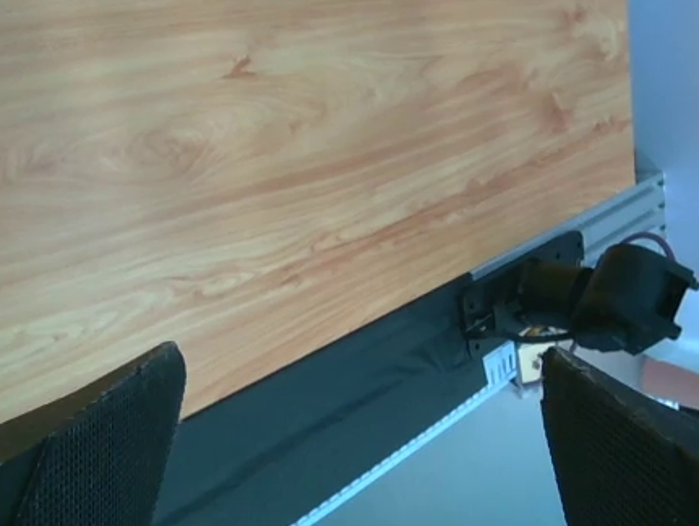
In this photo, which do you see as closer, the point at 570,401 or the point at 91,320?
the point at 570,401

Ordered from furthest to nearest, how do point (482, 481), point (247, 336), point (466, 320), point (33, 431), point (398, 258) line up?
point (482, 481)
point (466, 320)
point (398, 258)
point (247, 336)
point (33, 431)

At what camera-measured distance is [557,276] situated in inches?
22.65

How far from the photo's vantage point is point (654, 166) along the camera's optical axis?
0.806m

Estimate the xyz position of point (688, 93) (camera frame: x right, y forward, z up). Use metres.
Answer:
(0.405, 0.744, 0.203)

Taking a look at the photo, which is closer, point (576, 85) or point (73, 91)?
point (73, 91)

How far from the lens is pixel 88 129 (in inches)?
13.71

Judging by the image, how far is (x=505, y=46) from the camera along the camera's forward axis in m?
0.569

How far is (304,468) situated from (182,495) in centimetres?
9.7

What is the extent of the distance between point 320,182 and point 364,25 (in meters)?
0.120

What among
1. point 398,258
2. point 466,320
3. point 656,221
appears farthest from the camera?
point 656,221

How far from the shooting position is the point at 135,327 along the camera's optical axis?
1.241 ft

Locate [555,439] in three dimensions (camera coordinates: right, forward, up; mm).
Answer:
(44, 134, -38)

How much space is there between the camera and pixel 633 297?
504 millimetres

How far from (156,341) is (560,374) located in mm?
304

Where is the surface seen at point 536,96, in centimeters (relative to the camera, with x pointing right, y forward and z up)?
(18.0, 60.7, 16.0)

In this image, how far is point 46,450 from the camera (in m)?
0.085

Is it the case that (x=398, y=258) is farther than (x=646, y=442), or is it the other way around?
(x=398, y=258)

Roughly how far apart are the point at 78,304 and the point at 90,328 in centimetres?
1.6

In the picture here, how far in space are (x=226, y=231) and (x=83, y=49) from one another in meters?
0.132

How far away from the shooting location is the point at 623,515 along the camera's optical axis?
99 mm

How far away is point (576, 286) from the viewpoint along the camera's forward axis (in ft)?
1.830

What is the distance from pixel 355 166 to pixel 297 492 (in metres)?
0.245
